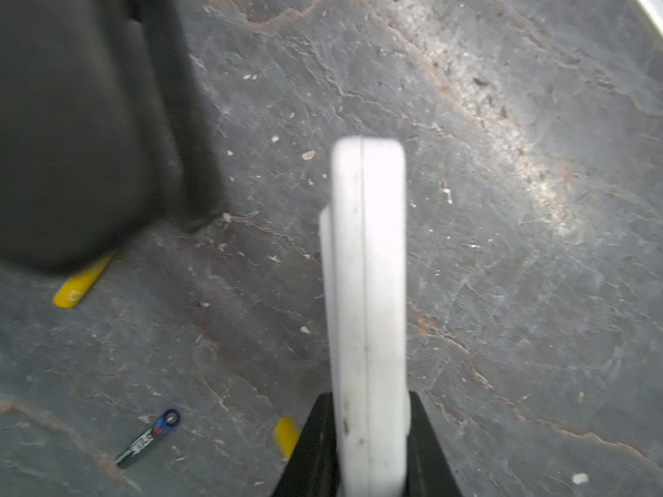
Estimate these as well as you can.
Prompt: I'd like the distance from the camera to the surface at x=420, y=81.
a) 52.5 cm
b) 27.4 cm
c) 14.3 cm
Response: c

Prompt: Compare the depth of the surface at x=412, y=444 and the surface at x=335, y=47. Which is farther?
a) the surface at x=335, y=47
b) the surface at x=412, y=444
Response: a

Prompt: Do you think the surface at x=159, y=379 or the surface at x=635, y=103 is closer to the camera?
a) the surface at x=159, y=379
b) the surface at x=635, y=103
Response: b

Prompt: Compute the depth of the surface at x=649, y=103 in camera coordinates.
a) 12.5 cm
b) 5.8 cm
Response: a

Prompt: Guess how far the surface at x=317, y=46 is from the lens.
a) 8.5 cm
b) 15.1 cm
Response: b

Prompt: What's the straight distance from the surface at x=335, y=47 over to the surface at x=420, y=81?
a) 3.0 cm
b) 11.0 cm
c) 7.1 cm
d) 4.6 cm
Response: d

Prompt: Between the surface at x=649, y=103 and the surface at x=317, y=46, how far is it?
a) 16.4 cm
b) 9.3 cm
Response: a

